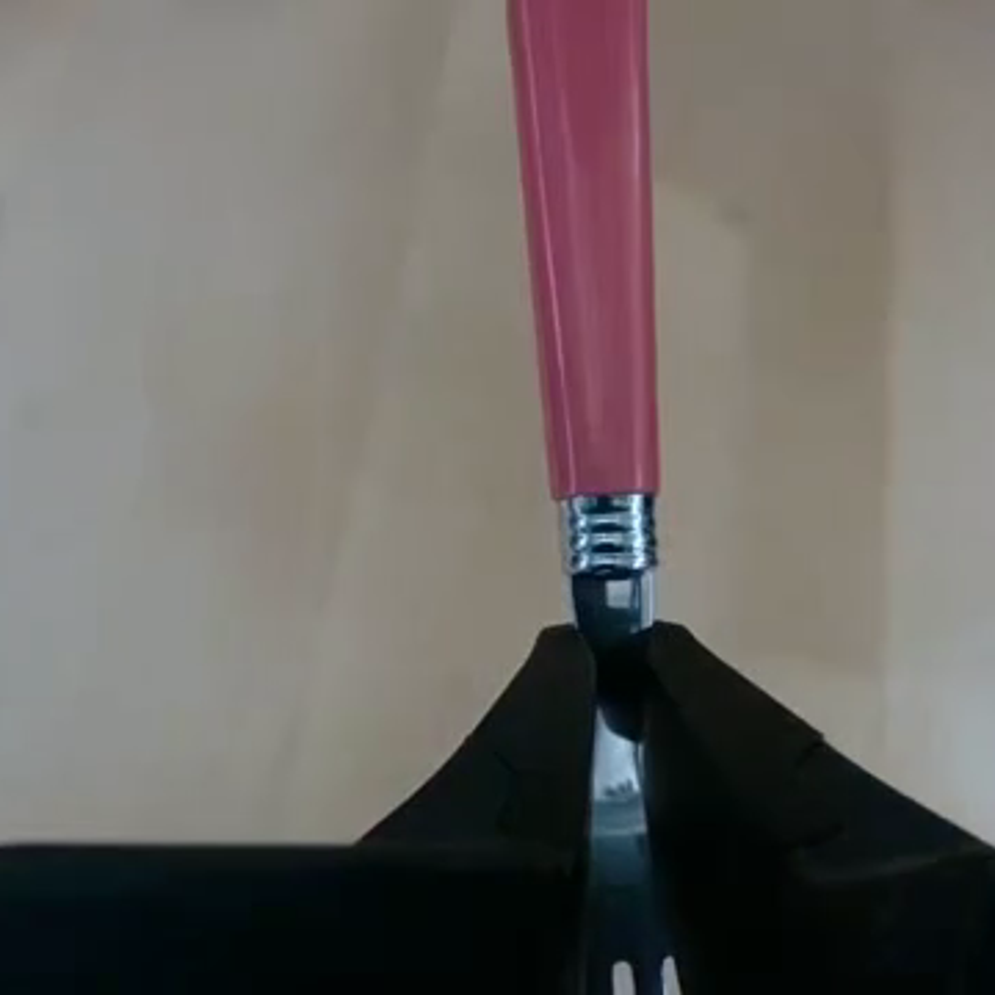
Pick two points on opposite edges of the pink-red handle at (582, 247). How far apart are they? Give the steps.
Actual size ≈ 1.4 cm
Edges: (532, 250), (651, 245)
Size in the image = √((651 − 532)² + (250 − 245)²) = 119 px
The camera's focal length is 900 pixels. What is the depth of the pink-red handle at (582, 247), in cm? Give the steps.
Distance from the camera = focal length × actual size / size in the image = 900 × 1.4 / 119 = 10.6 cm
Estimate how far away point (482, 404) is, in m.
0.224
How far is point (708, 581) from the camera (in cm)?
22.5
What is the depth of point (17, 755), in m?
0.180
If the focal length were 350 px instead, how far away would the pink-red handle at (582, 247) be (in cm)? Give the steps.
Distance from the camera = focal length × actual size / size in the image = 350 × 1.4 / 119 = 4.1 cm
